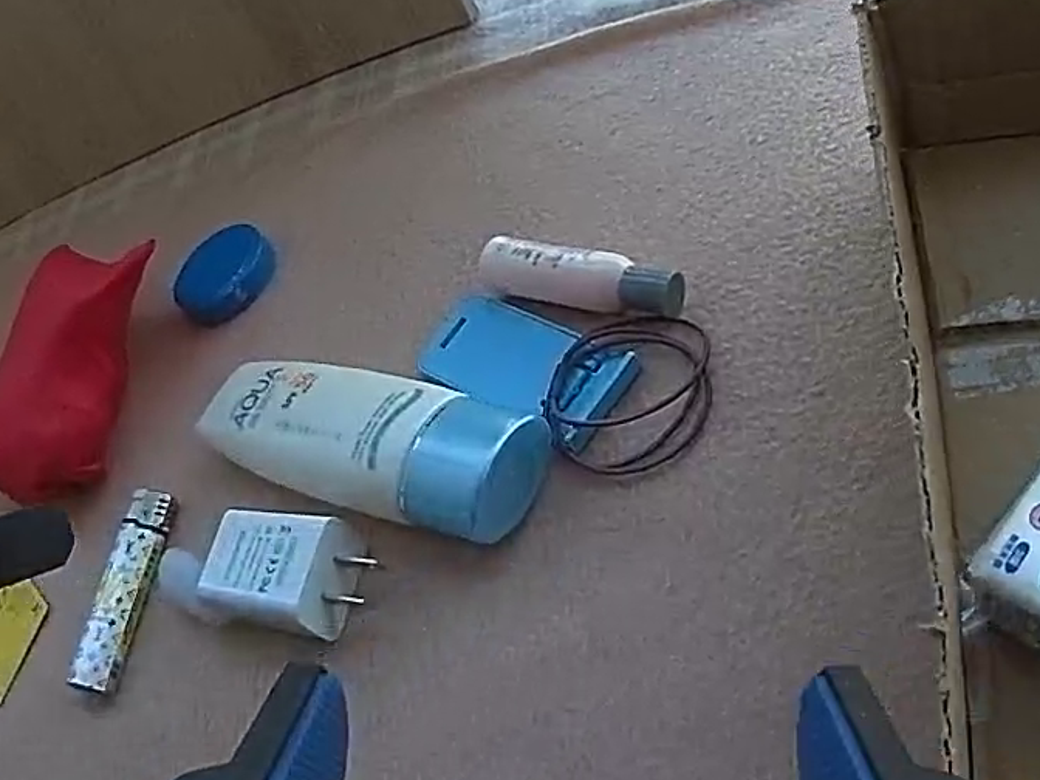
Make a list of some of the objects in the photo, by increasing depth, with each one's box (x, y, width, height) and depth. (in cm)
small white bottle: [197, 362, 355, 181], 26.7 cm
white power adapter: [156, 509, 222, 133], 27.2 cm
small white bottle: [478, 235, 208, 82], 29.4 cm
blue rectangular case: [418, 296, 221, 154], 30.8 cm
patterned lighter: [68, 489, 107, 207], 32.2 cm
blue round lid: [172, 223, 103, 104], 38.0 cm

